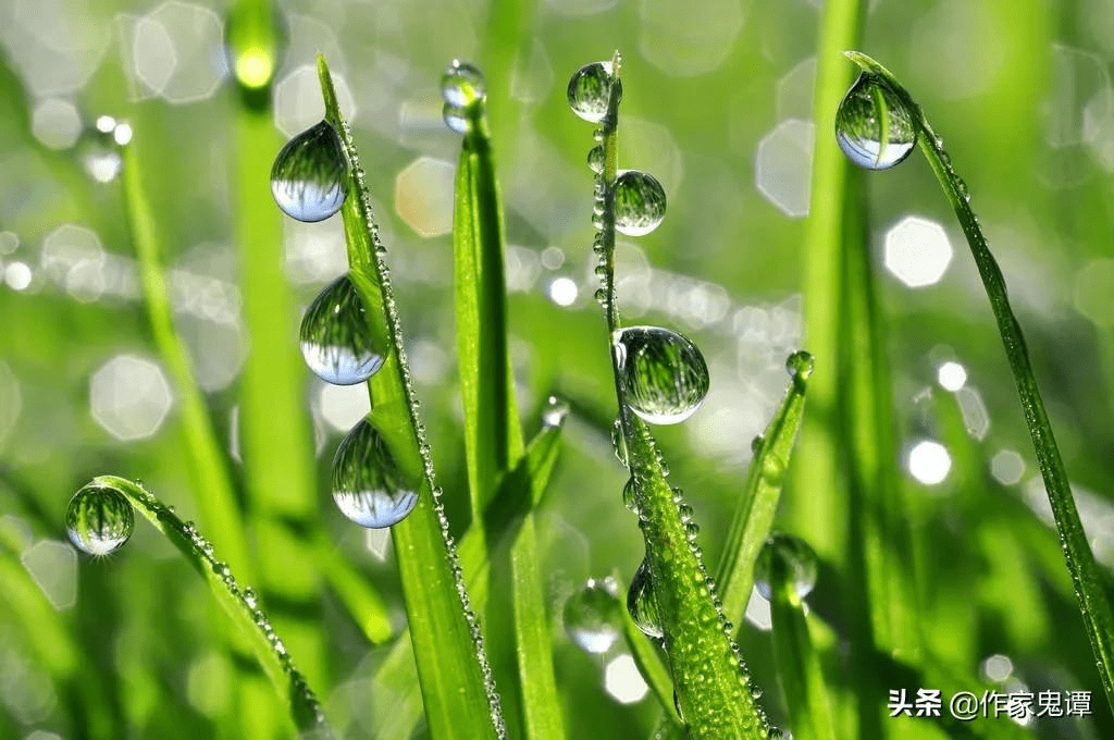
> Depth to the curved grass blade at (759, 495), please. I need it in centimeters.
5.2 centimeters
